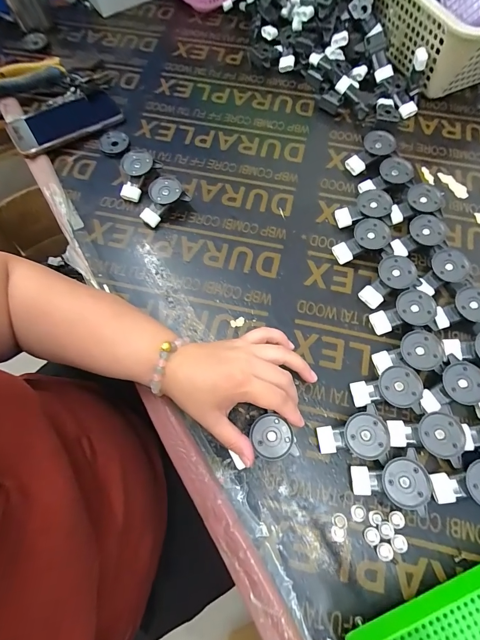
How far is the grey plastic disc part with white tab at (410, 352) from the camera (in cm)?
35.7
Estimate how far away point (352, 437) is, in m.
0.31
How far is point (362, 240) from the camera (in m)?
0.40
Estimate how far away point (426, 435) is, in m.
0.31
